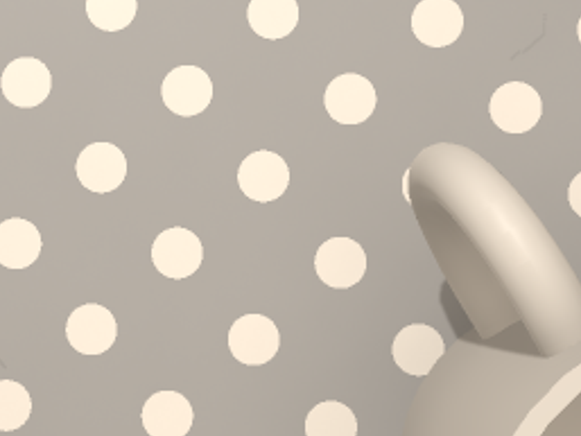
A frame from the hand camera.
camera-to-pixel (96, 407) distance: 0.23 meters
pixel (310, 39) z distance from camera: 0.23 meters
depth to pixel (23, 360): 0.23 meters
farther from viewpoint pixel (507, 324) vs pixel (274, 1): pixel (274, 1)
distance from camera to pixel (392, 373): 0.23 meters
